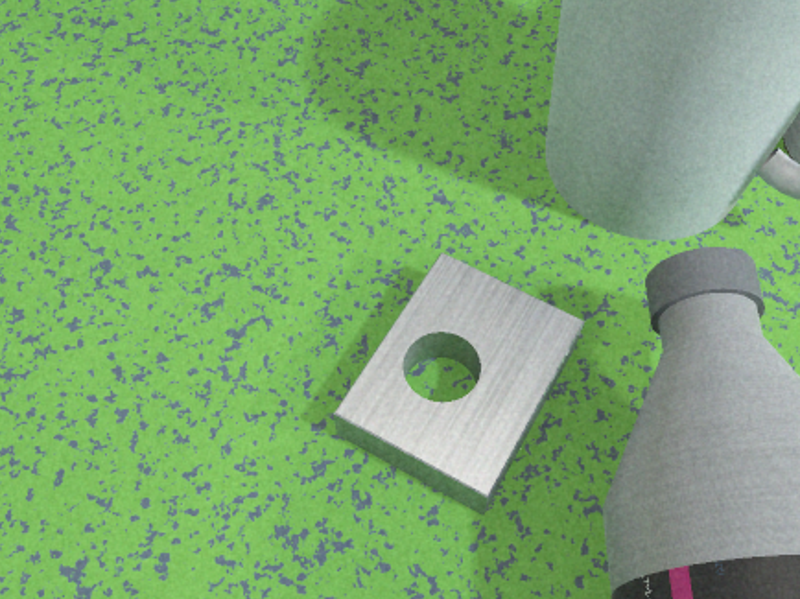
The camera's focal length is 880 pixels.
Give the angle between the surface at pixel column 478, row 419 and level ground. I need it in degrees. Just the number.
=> 0
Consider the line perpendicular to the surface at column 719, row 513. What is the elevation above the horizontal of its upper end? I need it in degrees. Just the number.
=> 62
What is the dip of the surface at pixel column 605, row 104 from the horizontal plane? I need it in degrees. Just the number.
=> 86
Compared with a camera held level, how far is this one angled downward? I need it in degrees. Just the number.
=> 60
